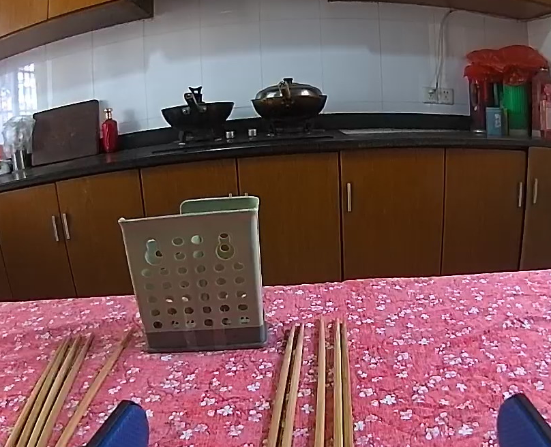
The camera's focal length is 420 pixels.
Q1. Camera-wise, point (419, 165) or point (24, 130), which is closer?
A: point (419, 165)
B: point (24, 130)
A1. A

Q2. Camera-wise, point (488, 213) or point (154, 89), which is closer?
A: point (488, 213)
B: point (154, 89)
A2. A

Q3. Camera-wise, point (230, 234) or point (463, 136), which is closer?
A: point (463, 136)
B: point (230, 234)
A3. B

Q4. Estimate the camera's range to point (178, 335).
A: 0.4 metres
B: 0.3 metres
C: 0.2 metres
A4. A

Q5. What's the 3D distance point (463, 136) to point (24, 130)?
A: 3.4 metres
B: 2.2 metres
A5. B

